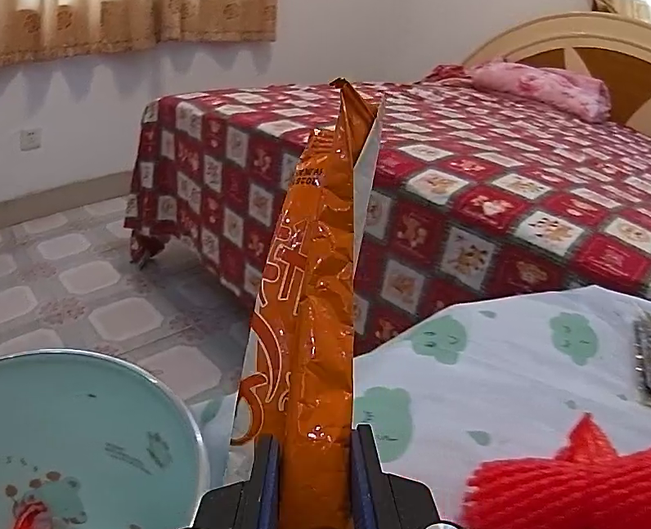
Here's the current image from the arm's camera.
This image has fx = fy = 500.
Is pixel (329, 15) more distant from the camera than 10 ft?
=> No
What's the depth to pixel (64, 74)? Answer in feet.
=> Around 6.0 ft
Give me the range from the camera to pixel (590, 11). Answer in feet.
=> Around 7.0 ft
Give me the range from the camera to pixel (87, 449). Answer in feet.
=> Around 1.1 ft
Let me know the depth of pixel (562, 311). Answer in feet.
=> Around 1.3 ft
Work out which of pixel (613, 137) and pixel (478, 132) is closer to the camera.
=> Pixel (478, 132)
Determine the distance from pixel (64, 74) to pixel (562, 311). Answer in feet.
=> Around 6.9 ft
